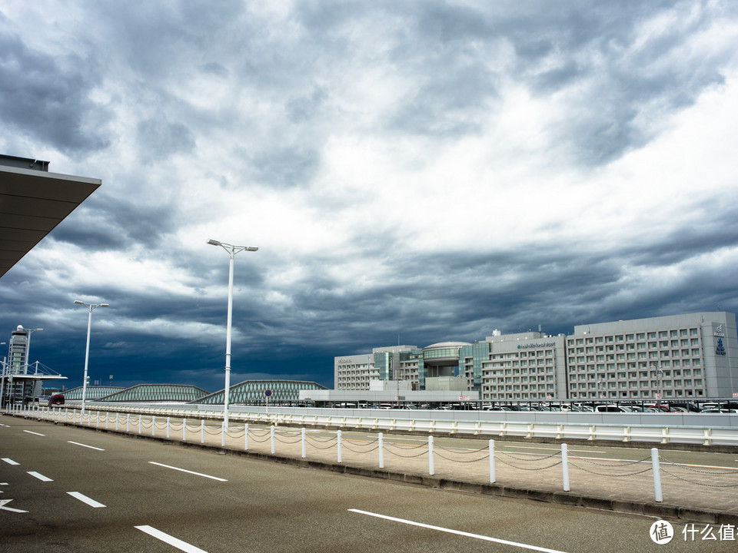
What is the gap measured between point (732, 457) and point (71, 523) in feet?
70.2

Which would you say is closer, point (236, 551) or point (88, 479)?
point (236, 551)

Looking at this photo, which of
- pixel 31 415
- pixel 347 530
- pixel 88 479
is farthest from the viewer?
pixel 31 415

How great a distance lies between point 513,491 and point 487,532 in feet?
12.2

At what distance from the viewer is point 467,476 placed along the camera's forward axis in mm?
13382

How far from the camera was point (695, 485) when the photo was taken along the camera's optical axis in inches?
472

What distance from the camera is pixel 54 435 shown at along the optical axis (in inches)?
1187

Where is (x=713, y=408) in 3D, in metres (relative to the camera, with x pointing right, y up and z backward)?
(48.77, -18.67, -78.90)

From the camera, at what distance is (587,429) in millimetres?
26555

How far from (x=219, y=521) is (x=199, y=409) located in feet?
179

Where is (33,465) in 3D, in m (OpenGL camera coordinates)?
(-9.99, -5.62, -16.46)

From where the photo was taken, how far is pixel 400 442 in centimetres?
2637

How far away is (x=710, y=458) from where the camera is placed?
19755 millimetres

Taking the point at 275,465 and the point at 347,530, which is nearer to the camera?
the point at 347,530

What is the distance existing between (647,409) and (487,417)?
78.1 feet

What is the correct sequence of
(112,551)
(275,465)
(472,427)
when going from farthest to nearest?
1. (472,427)
2. (275,465)
3. (112,551)

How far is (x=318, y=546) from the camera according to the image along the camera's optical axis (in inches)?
286

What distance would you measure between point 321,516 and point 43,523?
4.31 meters

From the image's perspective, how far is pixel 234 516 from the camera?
9.23 metres

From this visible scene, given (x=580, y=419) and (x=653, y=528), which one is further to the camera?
(x=580, y=419)

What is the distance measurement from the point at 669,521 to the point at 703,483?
12.2ft

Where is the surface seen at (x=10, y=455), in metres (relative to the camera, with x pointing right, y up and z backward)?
(-12.45, -6.24, -19.19)

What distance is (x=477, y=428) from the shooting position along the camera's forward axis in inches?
1215
